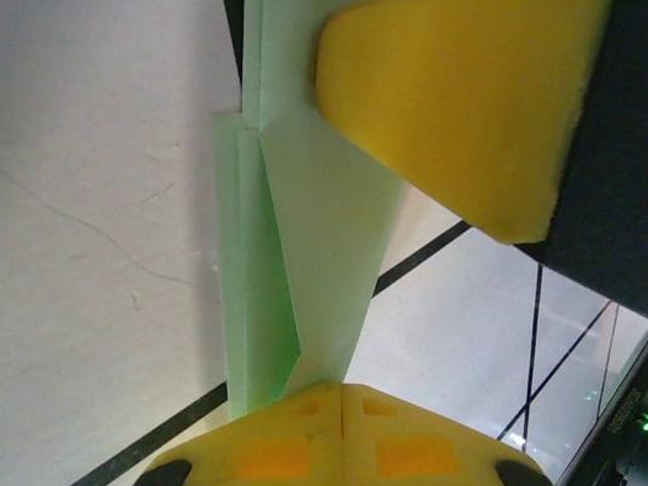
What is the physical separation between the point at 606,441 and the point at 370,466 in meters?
0.312

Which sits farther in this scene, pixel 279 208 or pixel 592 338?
pixel 592 338

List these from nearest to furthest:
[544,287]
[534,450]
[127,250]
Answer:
[127,250] < [544,287] < [534,450]

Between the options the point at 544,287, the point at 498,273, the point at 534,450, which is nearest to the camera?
the point at 498,273

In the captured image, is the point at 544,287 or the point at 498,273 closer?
the point at 498,273

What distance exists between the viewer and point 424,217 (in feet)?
0.355

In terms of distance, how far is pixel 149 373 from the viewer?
71 millimetres

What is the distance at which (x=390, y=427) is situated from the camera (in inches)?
2.90

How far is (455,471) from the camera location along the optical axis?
64 mm

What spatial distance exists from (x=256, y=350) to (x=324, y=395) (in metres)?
0.015

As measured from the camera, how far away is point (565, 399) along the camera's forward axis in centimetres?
23.4

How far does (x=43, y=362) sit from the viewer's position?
0.198 feet

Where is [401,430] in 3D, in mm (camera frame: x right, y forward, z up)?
(12, 73, -28)

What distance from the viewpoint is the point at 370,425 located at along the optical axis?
0.244ft

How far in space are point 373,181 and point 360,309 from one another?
26 mm

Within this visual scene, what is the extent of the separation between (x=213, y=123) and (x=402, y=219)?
0.162 feet

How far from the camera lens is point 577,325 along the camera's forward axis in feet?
0.699

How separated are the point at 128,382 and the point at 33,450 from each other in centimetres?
1.3

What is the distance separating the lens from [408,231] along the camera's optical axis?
0.105 metres

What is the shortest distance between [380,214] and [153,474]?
0.057 m

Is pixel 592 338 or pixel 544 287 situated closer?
pixel 544 287

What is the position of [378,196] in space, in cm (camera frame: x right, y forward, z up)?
(1.0, 9.1, 0.9)

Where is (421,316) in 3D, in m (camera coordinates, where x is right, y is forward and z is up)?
(0.024, 0.119, -0.018)
